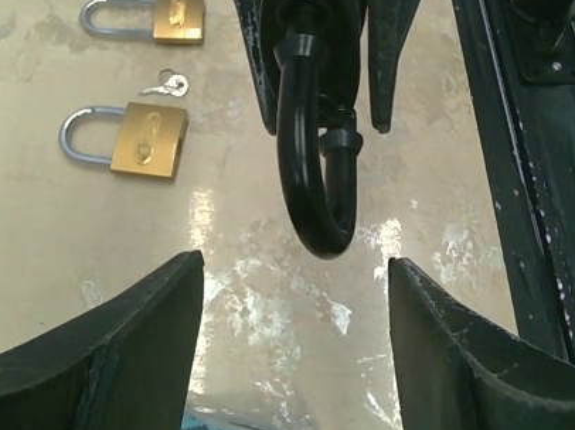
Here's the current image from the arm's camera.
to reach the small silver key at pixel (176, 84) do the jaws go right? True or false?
False.
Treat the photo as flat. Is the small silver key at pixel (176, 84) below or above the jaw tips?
Above.
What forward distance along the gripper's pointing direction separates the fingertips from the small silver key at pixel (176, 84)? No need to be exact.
About 0.32 metres.
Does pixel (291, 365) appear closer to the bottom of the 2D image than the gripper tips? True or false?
True.
